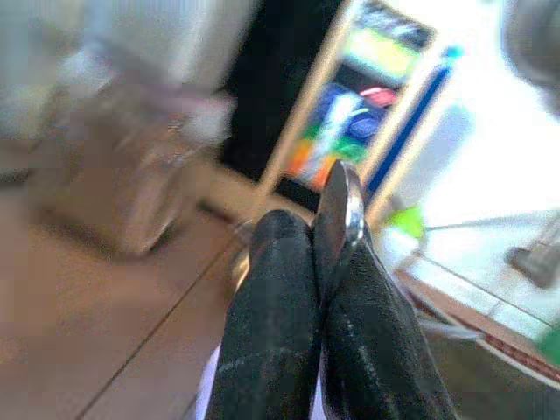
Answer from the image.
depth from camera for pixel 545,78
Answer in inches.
Maybe 18.1 inches.

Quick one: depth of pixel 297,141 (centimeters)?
I'd say 37.0 centimeters.

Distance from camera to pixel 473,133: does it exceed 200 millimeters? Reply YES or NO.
YES

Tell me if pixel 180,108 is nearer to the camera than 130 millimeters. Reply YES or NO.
NO

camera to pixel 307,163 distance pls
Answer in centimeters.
Estimated at 37.5 centimeters.

